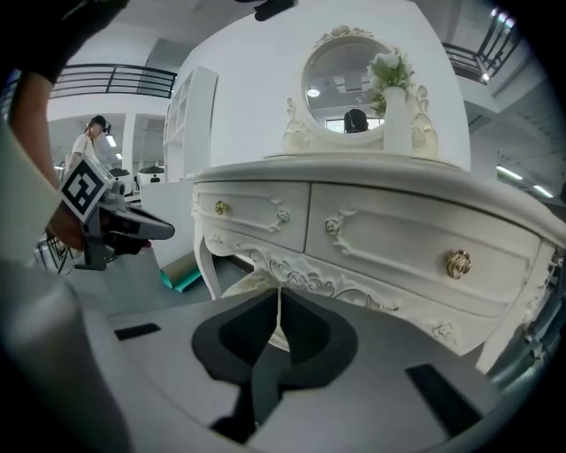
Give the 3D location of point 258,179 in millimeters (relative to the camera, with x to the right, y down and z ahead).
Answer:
(-37, -79, 218)

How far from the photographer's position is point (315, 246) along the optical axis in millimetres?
189

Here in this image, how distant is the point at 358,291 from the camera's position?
6.15 inches

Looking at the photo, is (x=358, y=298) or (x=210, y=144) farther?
(x=210, y=144)

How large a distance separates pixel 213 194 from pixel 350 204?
0.30m

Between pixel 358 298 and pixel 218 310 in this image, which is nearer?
pixel 218 310

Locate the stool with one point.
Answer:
[248, 280]

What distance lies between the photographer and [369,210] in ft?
0.43

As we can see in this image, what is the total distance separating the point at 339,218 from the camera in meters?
0.16

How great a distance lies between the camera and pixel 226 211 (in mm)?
291

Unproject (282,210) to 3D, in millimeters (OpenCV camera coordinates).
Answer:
(3, -24, 209)

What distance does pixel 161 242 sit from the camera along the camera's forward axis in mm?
875

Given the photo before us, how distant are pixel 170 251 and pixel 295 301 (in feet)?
4.23

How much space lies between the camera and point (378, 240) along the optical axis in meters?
0.13

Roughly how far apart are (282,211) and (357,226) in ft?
0.37

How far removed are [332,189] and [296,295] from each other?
125 millimetres

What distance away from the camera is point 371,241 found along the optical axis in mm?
137

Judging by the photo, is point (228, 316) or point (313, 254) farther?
point (313, 254)
